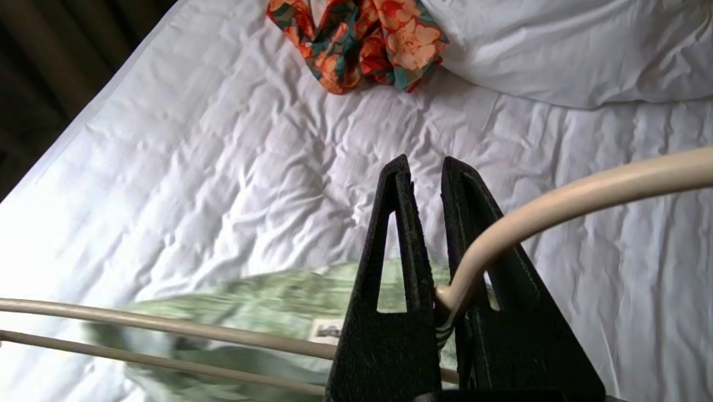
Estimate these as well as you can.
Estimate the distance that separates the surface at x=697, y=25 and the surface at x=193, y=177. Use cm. Straight line: 91.4 cm.
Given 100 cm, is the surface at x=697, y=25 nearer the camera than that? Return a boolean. True
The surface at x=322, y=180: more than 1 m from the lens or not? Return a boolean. False
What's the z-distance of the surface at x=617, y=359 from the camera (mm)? I'd say 617 mm.
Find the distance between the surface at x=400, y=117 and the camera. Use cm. Somewhere near 82.8 cm.
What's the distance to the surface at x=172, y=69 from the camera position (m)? Its depth is about 0.877 m.
